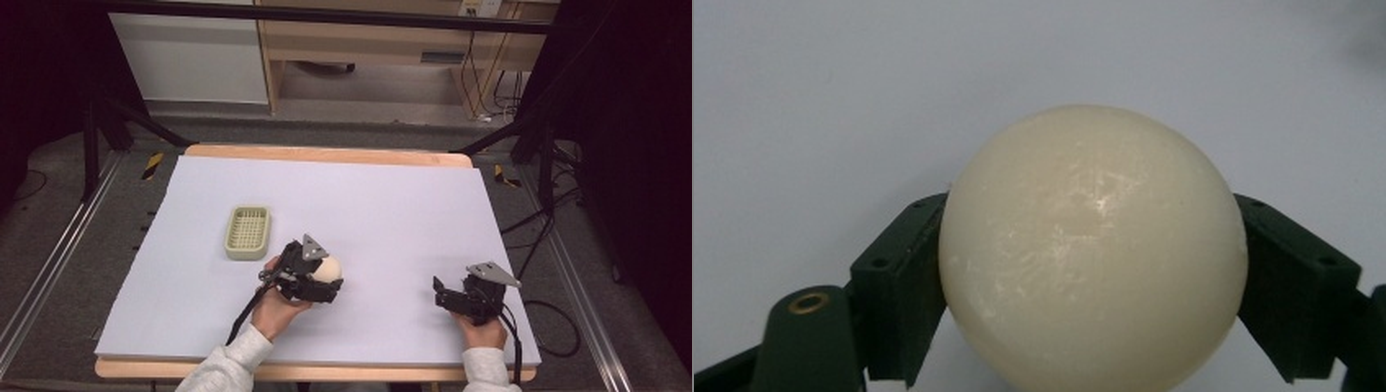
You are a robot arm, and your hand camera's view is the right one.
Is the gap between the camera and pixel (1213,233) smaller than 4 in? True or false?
true
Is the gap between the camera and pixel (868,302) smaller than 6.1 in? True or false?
true
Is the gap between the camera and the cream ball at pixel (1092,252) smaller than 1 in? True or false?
false
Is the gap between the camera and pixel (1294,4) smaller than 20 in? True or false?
true
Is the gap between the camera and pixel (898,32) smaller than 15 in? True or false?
true
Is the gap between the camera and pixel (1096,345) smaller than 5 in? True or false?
true
